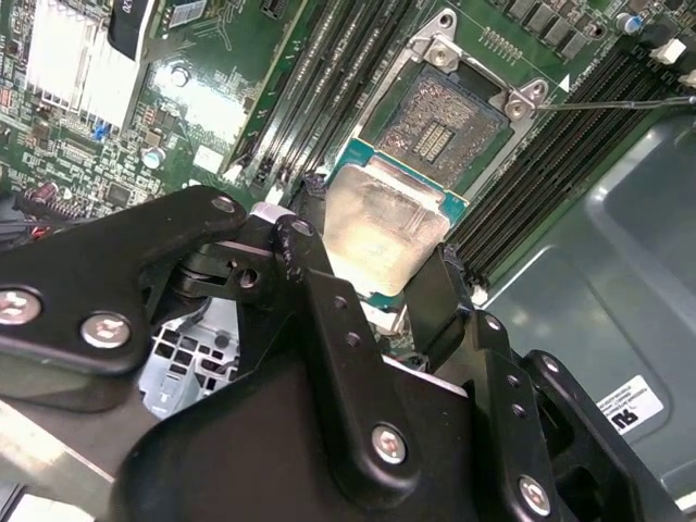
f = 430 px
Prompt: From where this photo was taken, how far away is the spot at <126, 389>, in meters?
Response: 0.061

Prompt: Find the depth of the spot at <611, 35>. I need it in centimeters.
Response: 19.1

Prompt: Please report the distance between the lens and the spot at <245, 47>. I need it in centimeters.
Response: 19.4

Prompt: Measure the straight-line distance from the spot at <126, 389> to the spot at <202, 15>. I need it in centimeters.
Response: 15.5

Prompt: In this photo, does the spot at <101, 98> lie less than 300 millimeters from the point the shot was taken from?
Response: yes

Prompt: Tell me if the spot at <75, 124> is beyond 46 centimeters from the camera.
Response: no

